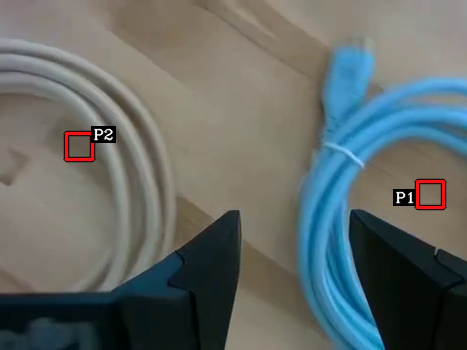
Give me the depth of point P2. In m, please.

Somewhere near 0.148 metres.

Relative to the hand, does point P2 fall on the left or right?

left

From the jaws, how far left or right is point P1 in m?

0.065 metres to the right or so.

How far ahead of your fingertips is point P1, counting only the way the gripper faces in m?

0.044 metres from the fingertips.

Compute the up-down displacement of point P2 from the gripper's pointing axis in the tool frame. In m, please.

Offset is 0.016 metres up.

